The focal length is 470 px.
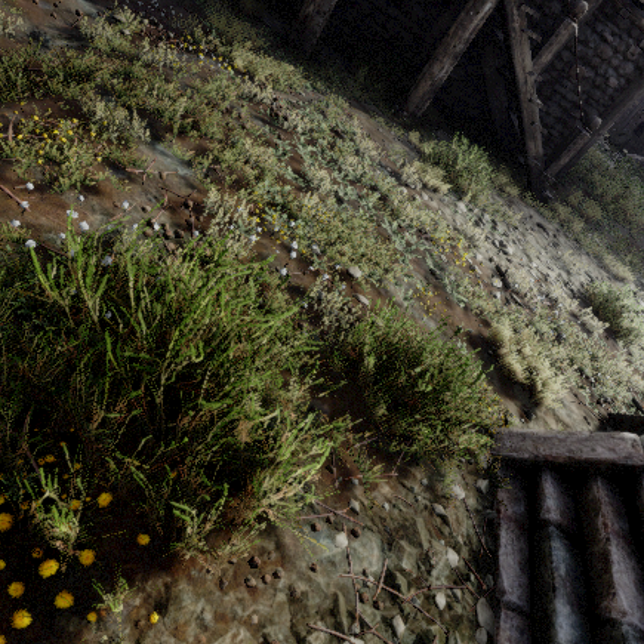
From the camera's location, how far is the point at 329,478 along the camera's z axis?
9.15 ft

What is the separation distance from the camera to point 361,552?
2574mm

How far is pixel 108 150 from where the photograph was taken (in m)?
3.67

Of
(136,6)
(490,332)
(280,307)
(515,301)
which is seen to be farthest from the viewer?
(136,6)

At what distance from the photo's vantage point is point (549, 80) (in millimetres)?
11049

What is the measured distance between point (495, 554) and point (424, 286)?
2.70 metres

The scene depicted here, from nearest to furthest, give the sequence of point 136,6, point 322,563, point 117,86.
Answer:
point 322,563, point 117,86, point 136,6

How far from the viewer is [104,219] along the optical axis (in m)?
3.25

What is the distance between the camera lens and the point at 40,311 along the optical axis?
2397 mm

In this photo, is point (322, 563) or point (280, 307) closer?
point (322, 563)

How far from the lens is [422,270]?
5.32m

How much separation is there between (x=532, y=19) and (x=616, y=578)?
36.8 ft

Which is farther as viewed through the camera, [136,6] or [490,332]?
[136,6]

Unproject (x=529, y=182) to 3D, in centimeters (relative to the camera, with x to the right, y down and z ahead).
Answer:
(460, -307, 1055)

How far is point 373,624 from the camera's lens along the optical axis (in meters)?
2.34

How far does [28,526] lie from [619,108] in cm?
1405

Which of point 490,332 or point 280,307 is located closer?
point 280,307

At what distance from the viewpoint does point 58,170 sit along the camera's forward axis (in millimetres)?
3283

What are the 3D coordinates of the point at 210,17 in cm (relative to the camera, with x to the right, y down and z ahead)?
(-159, -438, 694)

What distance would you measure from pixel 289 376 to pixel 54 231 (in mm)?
1726

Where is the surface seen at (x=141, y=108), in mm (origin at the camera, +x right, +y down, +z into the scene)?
(-1685, -1989, 4495)

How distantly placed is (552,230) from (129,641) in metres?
10.1

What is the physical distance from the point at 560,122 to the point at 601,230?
287cm
